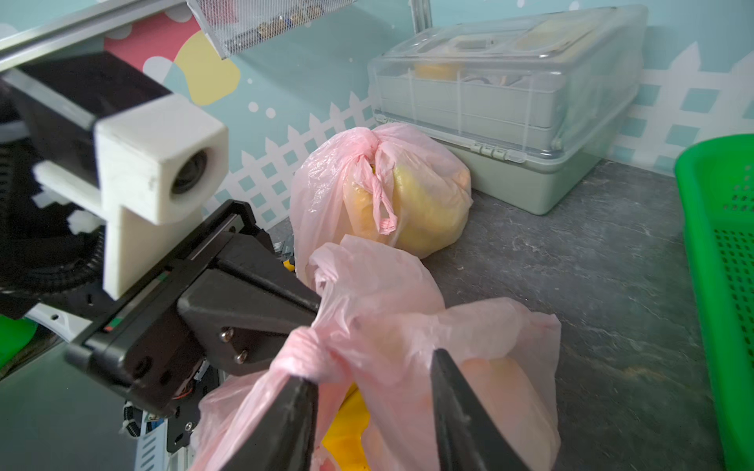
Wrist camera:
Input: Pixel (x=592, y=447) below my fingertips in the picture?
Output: Yes.
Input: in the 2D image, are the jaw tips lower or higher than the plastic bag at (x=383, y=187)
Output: Lower.
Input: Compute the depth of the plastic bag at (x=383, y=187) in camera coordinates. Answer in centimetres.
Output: Approx. 31.5 centimetres.
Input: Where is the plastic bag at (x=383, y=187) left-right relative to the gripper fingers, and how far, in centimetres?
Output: Right: 1.2 centimetres.
